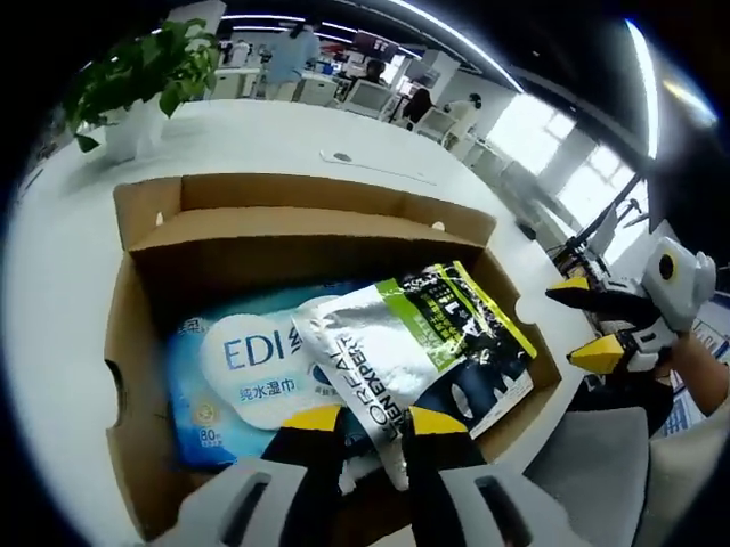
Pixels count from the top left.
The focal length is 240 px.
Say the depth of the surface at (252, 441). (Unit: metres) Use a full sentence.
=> In this image, the depth of the surface at (252, 441) is roughly 0.102 metres.
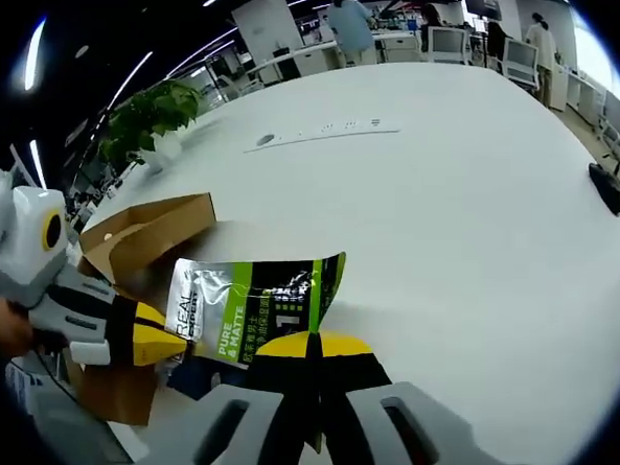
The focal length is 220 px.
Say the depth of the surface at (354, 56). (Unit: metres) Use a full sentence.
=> In this image, the depth of the surface at (354, 56) is roughly 1.908 metres.
